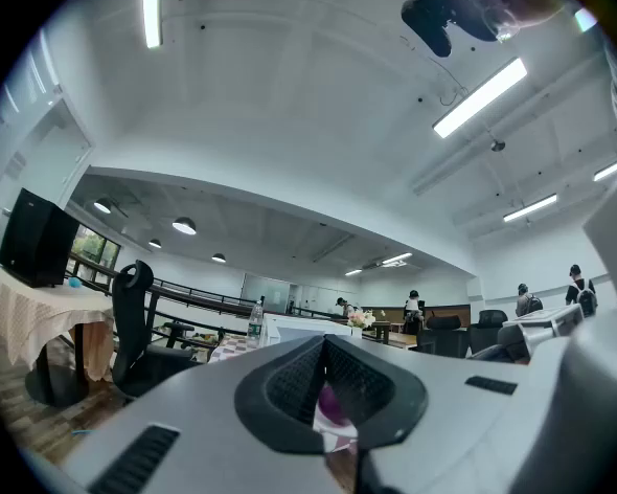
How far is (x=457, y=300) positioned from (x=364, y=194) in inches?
148.69

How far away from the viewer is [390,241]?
2.14 metres

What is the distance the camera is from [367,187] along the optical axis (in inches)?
88.80

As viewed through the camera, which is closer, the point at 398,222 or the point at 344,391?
the point at 344,391

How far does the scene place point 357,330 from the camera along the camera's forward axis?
995 millimetres

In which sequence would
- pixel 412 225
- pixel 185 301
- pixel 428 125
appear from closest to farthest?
1. pixel 185 301
2. pixel 428 125
3. pixel 412 225

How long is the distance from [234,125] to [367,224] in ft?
7.77

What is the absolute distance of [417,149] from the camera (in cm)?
196.6

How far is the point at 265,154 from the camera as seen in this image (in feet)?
6.13

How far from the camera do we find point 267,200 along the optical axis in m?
1.76

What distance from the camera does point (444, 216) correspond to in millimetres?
2884

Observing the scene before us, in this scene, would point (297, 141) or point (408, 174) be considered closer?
point (297, 141)

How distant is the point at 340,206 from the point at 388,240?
0.88 metres

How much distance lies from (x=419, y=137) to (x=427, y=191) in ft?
3.32

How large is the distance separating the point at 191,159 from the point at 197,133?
0.53m

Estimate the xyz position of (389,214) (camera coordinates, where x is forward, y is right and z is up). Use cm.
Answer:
(225.5, 125.3, 52.4)

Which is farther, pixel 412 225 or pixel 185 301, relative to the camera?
pixel 412 225

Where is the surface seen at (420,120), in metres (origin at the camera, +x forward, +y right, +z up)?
(1.578, 1.540, 1.808)

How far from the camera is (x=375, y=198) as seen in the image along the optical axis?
225.6cm

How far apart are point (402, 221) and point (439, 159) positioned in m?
1.30

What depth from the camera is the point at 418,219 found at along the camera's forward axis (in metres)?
2.50

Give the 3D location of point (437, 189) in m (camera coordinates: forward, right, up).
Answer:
(2.439, 2.491, 1.147)

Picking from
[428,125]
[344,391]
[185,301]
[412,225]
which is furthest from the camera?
[412,225]
